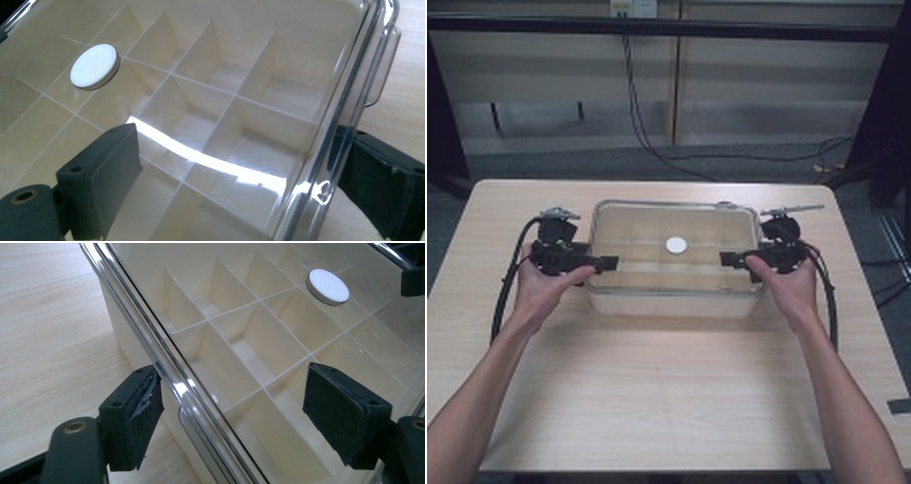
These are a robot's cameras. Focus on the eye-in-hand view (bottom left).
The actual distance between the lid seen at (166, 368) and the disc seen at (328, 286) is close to 0.220 metres.
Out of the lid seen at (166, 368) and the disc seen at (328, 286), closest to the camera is the lid.
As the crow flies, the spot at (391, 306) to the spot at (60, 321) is 0.348 metres.
